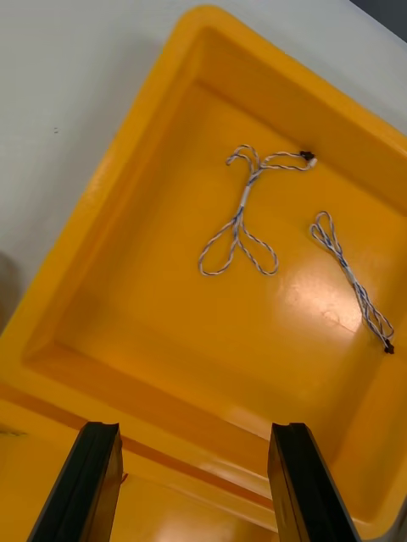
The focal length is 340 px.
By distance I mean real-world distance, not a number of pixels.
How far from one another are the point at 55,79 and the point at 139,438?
0.993ft

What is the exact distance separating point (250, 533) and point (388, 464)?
14.9 centimetres

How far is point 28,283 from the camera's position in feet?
0.950

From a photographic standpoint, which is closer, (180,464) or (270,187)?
(180,464)

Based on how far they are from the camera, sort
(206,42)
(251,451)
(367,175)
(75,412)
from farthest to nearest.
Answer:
(367,175), (251,451), (206,42), (75,412)

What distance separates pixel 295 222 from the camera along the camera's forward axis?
32.3 cm

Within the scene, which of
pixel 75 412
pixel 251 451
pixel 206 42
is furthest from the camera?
pixel 251 451

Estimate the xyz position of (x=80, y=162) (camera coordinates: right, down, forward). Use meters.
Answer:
(-0.101, -0.095, 0.293)

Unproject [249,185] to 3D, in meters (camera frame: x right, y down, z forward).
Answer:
(0.050, -0.080, 0.314)

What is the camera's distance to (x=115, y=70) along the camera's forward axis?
295 millimetres

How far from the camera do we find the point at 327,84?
25.9cm

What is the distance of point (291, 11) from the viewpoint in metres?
0.319

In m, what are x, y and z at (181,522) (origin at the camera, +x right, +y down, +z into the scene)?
(-0.014, 0.238, 0.313)

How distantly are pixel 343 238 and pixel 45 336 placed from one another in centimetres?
28.8

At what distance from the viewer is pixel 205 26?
0.246 metres

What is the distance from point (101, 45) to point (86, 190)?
15.4 cm

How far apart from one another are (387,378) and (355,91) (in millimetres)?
288

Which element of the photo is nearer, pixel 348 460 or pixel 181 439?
pixel 181 439

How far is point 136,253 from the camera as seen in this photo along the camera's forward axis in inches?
11.83

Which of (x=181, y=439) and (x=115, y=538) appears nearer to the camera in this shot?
(x=181, y=439)

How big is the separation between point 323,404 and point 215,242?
0.196m

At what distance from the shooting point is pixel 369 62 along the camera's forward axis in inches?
13.13

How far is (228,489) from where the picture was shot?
0.253 meters
